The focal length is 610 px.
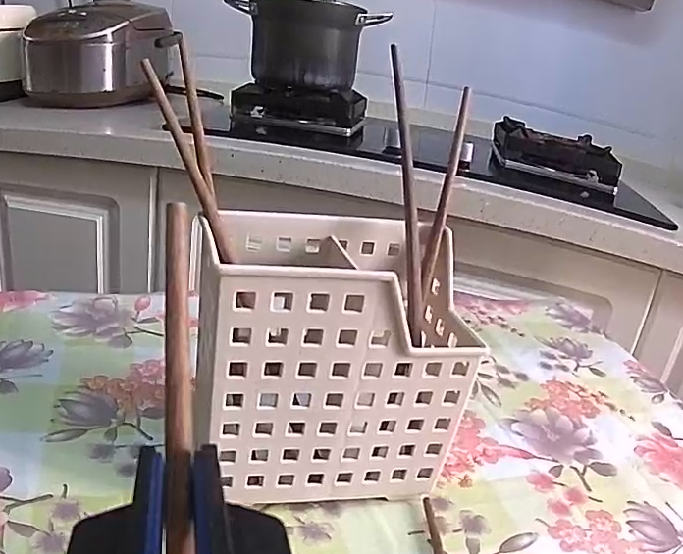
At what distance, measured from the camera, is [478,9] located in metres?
1.22

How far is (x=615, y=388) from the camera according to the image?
537mm

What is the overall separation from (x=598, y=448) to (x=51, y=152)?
0.82 metres

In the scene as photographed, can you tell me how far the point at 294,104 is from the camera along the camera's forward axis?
0.99 meters

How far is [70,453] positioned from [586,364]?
48.3 centimetres

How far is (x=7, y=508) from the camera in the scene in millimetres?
275

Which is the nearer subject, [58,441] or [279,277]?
[279,277]

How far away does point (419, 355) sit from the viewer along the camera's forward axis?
299mm

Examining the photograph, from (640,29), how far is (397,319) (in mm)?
1245

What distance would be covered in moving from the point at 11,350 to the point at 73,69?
77.9 cm

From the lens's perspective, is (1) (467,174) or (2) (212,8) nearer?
(1) (467,174)

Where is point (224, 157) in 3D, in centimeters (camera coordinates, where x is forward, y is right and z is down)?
(80.0, -15.4, -16.3)

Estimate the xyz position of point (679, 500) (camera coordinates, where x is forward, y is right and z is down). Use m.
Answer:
(0.392, 0.272, 0.158)

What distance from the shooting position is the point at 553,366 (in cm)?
55.9

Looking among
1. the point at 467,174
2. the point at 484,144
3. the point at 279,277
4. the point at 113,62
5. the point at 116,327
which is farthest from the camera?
the point at 484,144

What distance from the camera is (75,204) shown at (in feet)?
2.90

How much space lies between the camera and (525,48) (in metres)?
1.23
